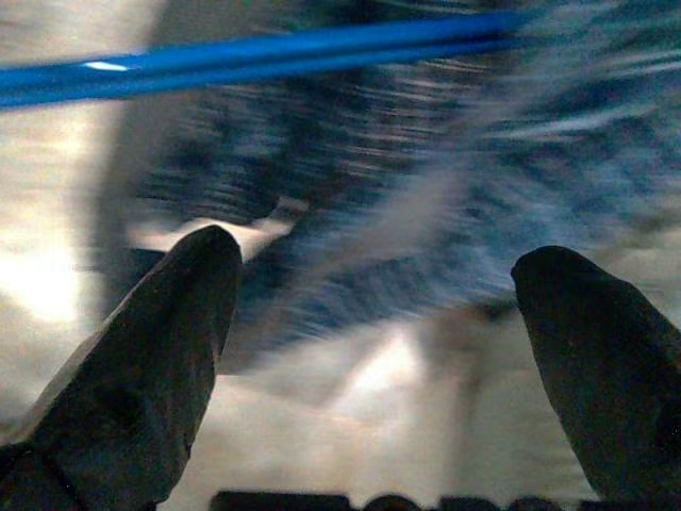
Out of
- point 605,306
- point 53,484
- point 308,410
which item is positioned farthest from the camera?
point 308,410

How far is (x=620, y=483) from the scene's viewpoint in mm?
68

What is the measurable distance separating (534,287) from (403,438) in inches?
34.57

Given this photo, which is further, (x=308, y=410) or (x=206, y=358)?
(x=308, y=410)

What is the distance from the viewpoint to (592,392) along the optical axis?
0.243 feet

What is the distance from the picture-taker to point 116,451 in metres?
0.059

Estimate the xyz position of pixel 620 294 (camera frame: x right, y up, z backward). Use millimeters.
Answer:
(49, -8, -76)

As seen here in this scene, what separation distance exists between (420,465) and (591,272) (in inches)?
35.72

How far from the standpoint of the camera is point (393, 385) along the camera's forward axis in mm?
926

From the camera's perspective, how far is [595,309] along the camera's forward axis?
0.077m

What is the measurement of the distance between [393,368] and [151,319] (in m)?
0.924

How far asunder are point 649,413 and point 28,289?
0.815m

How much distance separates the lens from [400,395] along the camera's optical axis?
924 millimetres

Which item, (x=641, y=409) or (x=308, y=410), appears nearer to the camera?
(x=641, y=409)

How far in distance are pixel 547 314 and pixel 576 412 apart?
19 millimetres

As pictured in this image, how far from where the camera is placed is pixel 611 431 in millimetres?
70

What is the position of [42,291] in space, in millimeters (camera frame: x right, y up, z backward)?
(-475, -63, -684)

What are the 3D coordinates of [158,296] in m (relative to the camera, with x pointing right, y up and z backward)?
(-0.030, -0.007, -0.070)

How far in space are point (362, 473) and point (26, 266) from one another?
684 mm

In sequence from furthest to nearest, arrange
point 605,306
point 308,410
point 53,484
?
point 308,410, point 605,306, point 53,484

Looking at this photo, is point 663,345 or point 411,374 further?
point 411,374

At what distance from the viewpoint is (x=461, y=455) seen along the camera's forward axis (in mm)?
845

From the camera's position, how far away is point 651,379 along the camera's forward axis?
6.3 cm
